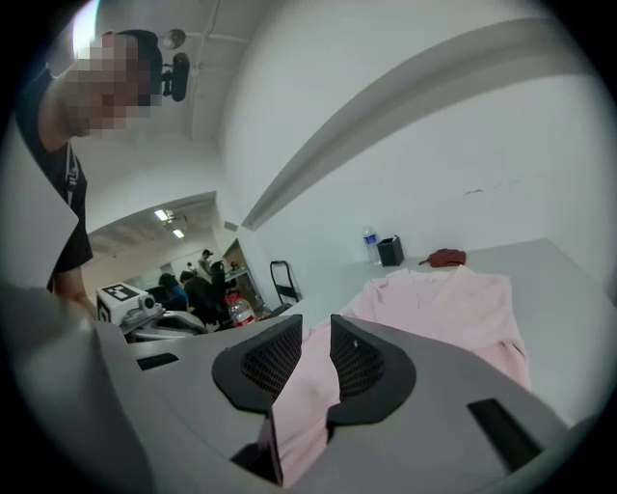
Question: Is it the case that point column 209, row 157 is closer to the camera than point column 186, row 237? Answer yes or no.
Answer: Yes.

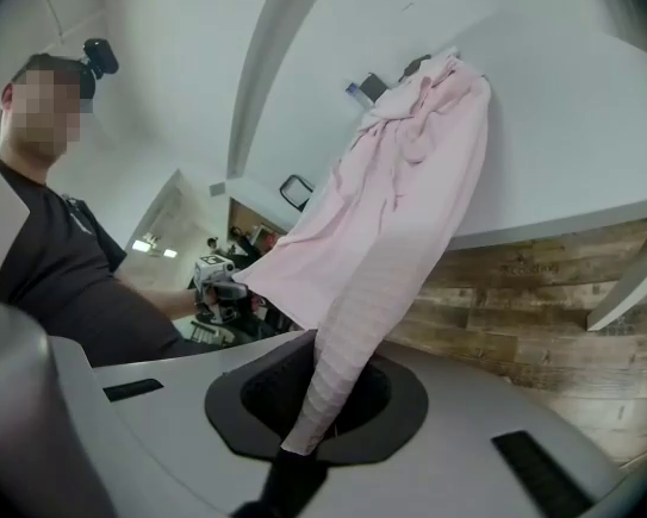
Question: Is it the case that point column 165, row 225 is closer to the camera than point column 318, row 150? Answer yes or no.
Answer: No.

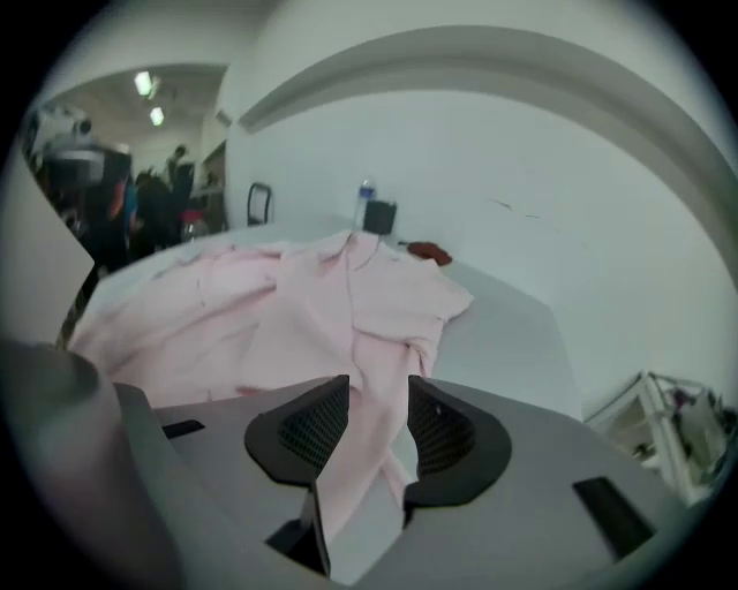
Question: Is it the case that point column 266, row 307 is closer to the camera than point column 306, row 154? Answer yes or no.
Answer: Yes.

